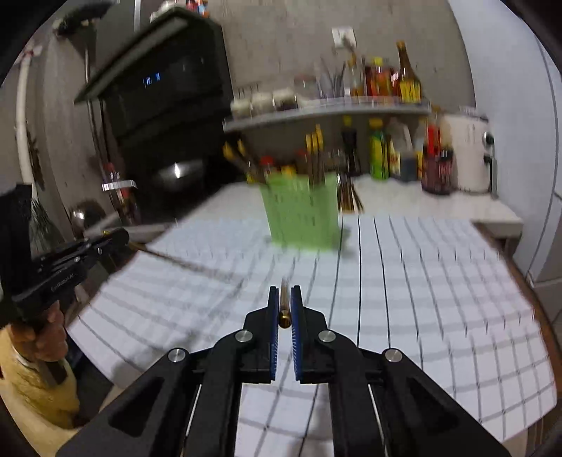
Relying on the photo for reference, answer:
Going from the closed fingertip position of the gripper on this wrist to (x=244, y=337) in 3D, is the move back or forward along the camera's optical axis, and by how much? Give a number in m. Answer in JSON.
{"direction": "back", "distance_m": 0.054}

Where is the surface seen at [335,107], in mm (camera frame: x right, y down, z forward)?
(174, -453, 625)

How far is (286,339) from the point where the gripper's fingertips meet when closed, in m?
0.16

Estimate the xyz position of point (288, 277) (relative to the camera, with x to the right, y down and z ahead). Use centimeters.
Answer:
(0.7, 6.4, 36.6)

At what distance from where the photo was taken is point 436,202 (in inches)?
20.90

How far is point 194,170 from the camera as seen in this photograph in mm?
812

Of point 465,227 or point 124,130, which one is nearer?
point 465,227

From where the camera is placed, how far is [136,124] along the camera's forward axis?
35.40 inches

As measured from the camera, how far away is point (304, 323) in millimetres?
86

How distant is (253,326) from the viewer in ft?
0.28

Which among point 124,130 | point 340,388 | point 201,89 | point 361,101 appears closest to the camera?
point 340,388

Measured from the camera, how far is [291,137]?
33.07 inches

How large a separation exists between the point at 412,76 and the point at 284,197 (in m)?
0.67

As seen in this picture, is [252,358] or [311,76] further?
[311,76]

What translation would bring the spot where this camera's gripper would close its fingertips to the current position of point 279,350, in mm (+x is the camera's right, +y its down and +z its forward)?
(-7, 101, 116)

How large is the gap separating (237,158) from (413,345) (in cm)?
40.0

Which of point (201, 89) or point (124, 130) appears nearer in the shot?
point (201, 89)

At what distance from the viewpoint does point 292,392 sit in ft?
0.63

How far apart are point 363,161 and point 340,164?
106mm

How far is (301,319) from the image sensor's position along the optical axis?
89 mm

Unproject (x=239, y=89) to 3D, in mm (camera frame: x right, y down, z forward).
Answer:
(-198, -664, 774)

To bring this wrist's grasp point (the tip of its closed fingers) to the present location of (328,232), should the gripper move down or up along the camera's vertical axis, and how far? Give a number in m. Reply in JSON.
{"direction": "up", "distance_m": 0.050}

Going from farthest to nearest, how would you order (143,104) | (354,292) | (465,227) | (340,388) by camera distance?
(143,104) > (465,227) > (354,292) > (340,388)

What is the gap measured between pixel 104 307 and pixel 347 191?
2.498 feet

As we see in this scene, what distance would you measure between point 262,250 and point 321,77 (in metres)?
0.64

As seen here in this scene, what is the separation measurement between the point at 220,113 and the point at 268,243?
0.70 metres

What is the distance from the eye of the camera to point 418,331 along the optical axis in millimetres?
220
